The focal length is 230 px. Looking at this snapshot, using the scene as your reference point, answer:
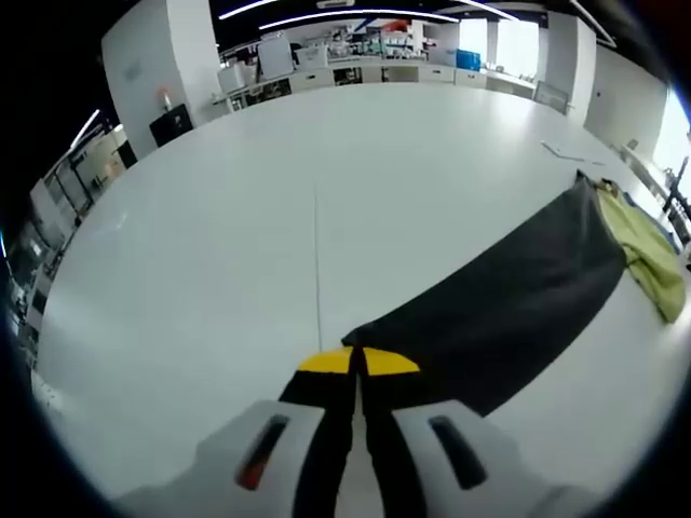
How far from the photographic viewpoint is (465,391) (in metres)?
0.096

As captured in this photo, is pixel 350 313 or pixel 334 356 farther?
pixel 350 313

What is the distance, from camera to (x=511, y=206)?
0.634 feet

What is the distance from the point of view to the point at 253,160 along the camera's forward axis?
30.9cm

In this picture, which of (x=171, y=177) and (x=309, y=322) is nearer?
(x=309, y=322)

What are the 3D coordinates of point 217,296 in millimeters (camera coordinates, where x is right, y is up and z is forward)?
(-112, -36, 158)

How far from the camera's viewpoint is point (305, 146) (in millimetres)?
314

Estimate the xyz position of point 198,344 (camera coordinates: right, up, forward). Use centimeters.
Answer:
(-11.9, -7.0, 13.1)

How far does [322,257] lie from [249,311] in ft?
0.226

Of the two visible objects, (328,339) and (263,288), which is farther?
(263,288)

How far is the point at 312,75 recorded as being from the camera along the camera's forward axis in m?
1.510

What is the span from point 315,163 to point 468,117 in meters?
0.356

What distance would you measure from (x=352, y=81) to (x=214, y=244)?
5.057m

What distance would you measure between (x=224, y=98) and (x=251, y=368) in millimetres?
2391

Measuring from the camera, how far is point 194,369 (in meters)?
0.118

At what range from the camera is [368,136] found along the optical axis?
0.312 meters

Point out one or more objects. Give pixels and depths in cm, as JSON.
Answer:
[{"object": "white table", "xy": [194, 216], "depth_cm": 23.6}, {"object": "black sleeve", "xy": [507, 302], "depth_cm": 12.3}]

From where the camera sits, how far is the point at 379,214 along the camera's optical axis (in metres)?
0.198
